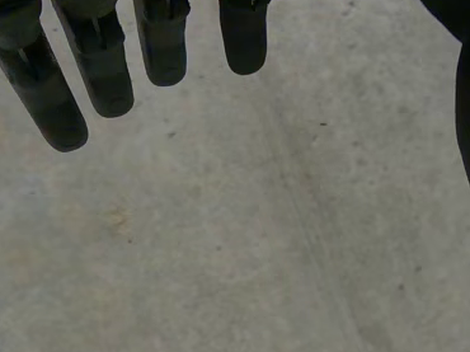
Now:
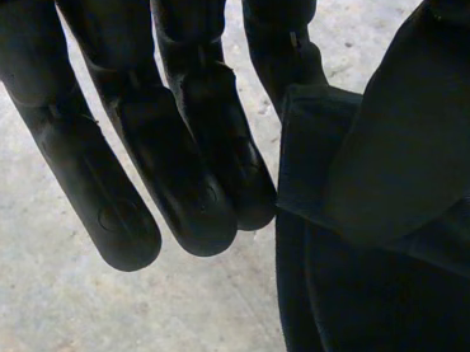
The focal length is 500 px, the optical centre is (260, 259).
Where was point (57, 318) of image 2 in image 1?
[114, 185]
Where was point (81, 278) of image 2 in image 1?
[140, 151]
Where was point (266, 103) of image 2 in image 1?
[353, 4]
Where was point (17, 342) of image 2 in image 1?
[73, 201]
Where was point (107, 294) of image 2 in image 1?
[163, 171]
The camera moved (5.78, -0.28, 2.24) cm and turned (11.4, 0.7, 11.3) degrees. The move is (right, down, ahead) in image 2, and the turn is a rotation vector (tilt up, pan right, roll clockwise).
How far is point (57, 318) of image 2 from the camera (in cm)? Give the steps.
Match in image 1: (114, 185)
Lens distortion: small
Without the rotation = (114, 185) rotated by (-11.4, -0.7, -11.3) degrees = (106, 315)
Disparity in x = 106 - 57 = 49 px
Pixels from centre = 106 - 260 = -154 px
Depth = (focal length * move right - pixels from centre * move ahead) / disparity = (500 * 5.78 - (-154) * 2.24) / 49 = (2890 - (-344.96)) / 49 = 3234.96 / 49 = 66.0 cm
